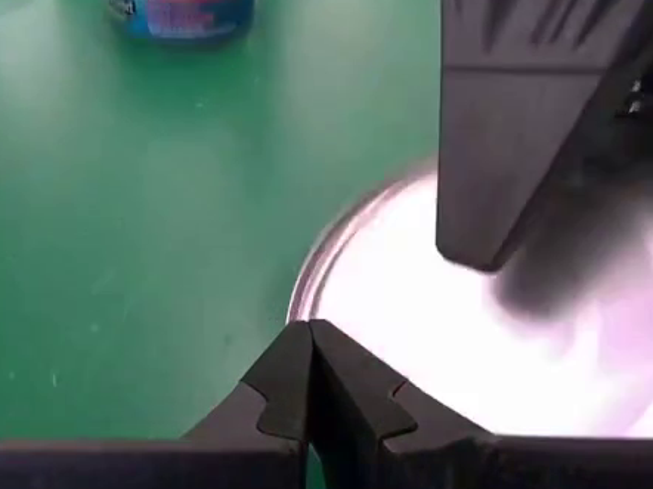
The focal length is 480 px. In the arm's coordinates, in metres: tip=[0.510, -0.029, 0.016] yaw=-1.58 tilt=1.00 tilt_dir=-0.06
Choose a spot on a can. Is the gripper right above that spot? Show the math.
Can: pixel (166, 15)
Going straight down, the gripper lands at: (305, 375)
Offset right in the picture ≈ -0.054 m
Offset up in the picture ≈ 0.161 m
Picture right, in the arm's axes = (cos(yaw), sin(yaw)) = (cos(-1.58), sin(-1.58)) = (-0.009, -1.000)
Picture up, in the arm's axes = (-sin(yaw), cos(yaw)) = (1.000, -0.009)
Move = offset right * picture right + offset up * picture up = -0.054 * (-0.009, -1.000) + 0.161 * (1.000, -0.009) = (0.161, 0.053) m
Target = tip + move = (0.510, -0.029) + (0.161, 0.053) = (0.671, 0.024) m
Length of the move = sqrt(0.161^2 + 0.053^2) = 0.169 m
Lined up (within 0.02 m)? 0.169 >= 0.02, so no
